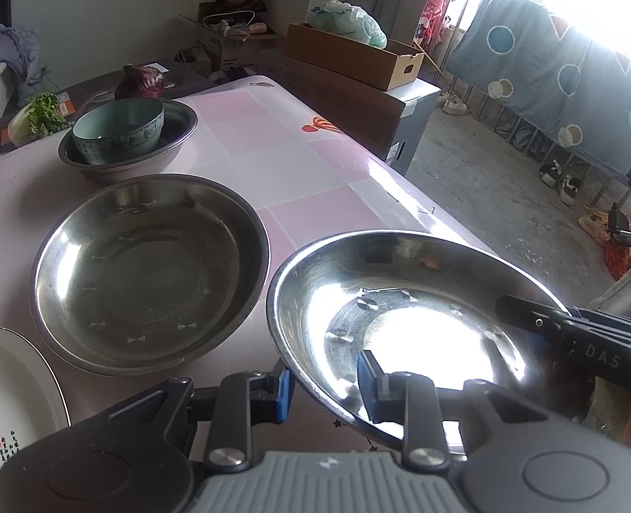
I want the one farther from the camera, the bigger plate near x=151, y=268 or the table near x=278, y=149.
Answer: table
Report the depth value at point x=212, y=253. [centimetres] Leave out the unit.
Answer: 27.9
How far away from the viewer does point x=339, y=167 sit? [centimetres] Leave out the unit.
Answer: 41.6
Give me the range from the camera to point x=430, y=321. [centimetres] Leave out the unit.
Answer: 20.3
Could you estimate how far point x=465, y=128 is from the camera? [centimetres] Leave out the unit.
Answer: 199.4
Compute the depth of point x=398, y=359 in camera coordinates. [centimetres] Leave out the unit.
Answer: 17.9
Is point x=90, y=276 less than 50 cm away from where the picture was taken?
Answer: yep
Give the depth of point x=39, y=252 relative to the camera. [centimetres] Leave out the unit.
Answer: 21.2
